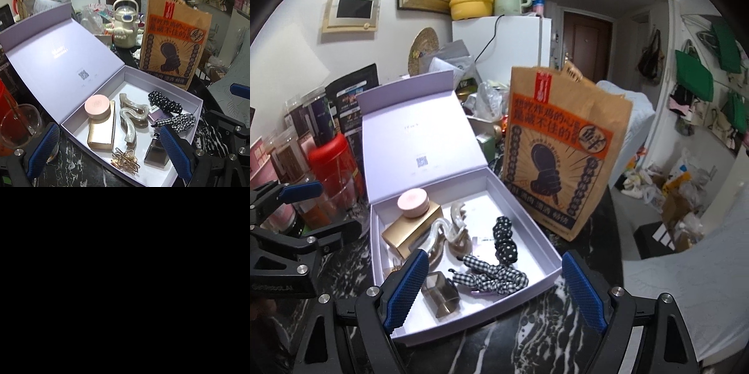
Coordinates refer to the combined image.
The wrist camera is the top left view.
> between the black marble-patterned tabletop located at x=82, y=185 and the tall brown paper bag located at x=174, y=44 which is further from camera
the tall brown paper bag
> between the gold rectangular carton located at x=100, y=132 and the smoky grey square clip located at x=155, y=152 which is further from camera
the gold rectangular carton
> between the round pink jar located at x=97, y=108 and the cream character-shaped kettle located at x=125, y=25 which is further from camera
the cream character-shaped kettle
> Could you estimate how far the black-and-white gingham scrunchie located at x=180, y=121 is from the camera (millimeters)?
239 millimeters
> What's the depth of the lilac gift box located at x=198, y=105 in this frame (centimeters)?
26.1 centimeters
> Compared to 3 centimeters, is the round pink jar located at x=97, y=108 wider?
yes
